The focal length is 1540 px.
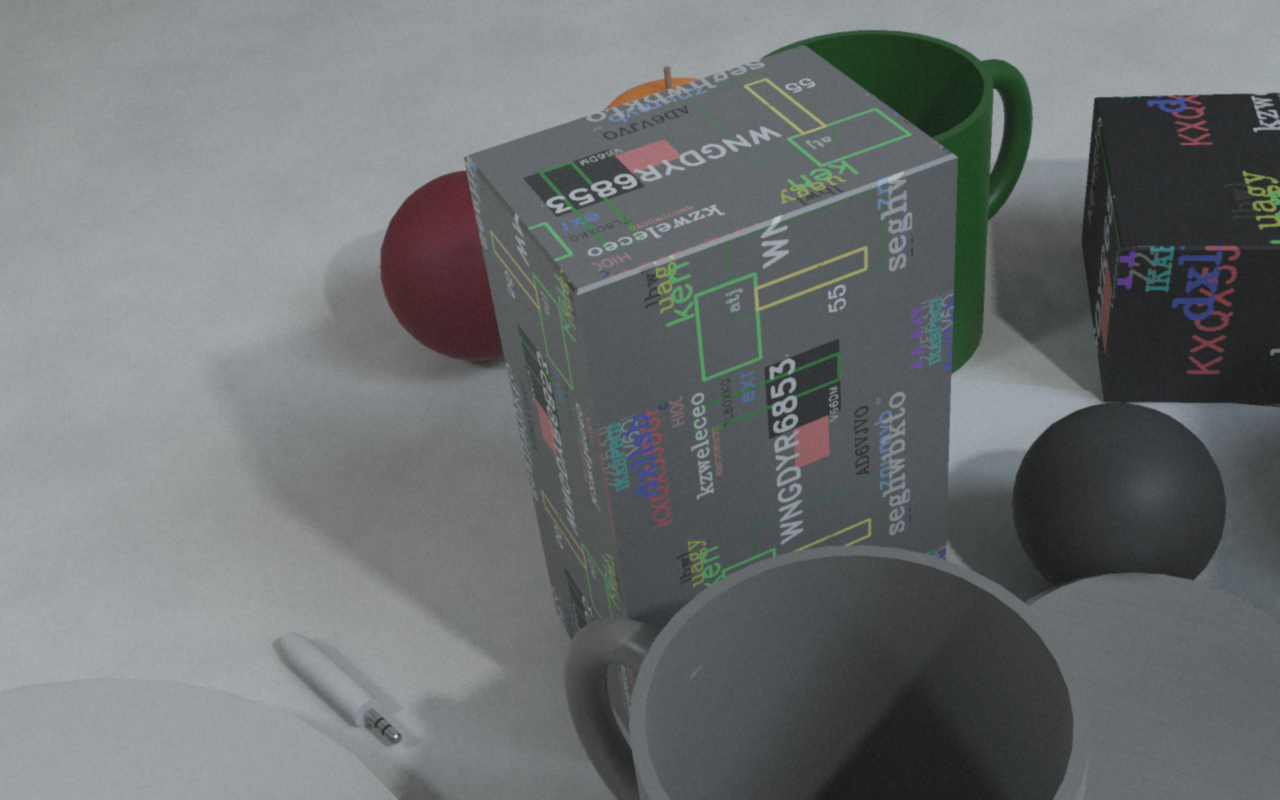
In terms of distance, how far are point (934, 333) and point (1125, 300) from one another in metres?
0.141

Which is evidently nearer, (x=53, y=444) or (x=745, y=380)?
(x=745, y=380)

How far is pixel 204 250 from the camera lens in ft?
2.093

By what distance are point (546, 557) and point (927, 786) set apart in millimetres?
129

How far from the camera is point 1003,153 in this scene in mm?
553

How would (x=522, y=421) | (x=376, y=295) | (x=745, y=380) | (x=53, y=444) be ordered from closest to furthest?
(x=745, y=380)
(x=522, y=421)
(x=53, y=444)
(x=376, y=295)

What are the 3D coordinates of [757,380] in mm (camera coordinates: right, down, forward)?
(26, -4, 346)

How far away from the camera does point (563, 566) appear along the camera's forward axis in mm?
421

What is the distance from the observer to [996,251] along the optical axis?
579mm

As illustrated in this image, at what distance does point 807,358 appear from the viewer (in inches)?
13.75

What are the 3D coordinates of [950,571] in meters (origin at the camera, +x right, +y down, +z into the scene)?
(0.063, 0.035, 0.315)

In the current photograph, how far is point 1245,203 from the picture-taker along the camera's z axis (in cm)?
47.8

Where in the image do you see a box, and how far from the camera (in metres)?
(723,332), 0.334 metres

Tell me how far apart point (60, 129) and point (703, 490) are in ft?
1.637

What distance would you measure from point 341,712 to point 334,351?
17.4 centimetres

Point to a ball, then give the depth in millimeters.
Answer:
(1118, 496), 402 millimeters

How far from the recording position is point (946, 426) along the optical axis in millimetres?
384

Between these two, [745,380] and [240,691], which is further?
[240,691]

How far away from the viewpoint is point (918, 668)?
339 millimetres
